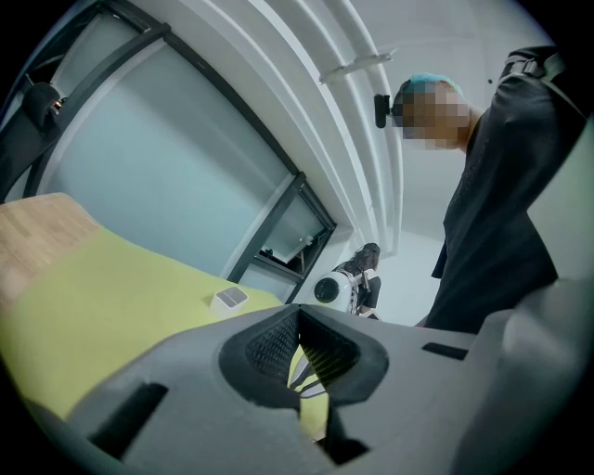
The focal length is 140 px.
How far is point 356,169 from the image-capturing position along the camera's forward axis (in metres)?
1.140

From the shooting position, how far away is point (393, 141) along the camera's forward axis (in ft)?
2.265

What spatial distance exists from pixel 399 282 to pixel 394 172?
5.835 feet

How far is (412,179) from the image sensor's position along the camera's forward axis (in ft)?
6.683

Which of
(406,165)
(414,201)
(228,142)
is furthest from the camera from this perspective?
(414,201)

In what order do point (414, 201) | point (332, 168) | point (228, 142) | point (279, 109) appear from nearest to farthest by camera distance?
point (279, 109), point (228, 142), point (332, 168), point (414, 201)

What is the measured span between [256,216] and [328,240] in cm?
106.2

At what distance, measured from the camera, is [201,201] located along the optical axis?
0.847 m

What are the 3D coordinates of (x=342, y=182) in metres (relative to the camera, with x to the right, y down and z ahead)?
(0.452, -0.543, 1.315)

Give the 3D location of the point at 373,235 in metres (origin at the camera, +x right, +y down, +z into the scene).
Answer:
(1.163, -0.019, 1.997)

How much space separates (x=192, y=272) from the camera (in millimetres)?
567

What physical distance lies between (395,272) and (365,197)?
1438 millimetres

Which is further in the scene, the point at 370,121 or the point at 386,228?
the point at 386,228

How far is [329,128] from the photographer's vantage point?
34.31 inches

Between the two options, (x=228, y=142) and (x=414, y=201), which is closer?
(x=228, y=142)

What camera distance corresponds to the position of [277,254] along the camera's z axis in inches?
68.09

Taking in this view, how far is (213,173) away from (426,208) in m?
3.280

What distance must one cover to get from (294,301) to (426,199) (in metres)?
3.062

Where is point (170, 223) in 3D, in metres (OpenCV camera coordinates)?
(-0.844, -0.089, 0.740)

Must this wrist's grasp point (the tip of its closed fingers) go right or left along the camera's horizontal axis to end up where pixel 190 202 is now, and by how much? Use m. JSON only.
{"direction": "left", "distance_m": 0.727}

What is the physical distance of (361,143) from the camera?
0.843m

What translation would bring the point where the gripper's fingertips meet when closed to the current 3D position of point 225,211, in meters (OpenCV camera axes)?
(-0.556, -0.238, 0.872)

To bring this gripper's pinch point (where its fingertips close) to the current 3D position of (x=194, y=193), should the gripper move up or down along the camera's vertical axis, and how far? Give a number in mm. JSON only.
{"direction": "up", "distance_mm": 342}

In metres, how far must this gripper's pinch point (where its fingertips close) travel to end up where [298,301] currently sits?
1.722

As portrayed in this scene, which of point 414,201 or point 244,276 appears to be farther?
point 414,201

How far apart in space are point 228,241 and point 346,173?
120.2 centimetres

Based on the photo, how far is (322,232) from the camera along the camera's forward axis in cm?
195.2
